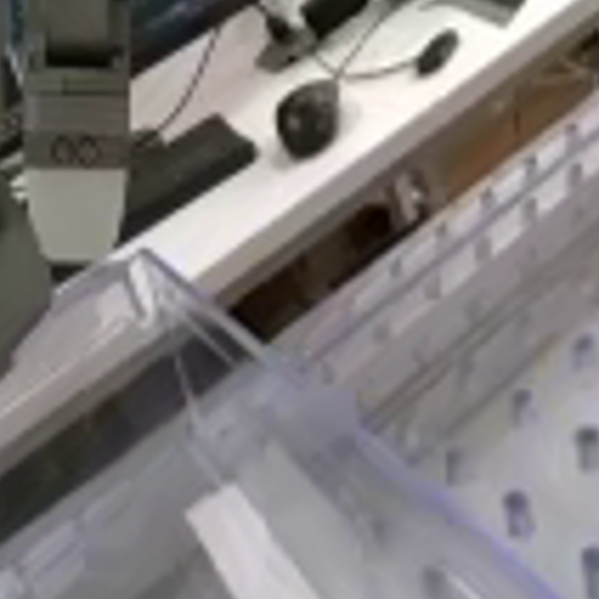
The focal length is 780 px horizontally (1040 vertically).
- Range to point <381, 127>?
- Approx. 0.699m
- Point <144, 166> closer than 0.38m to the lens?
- No
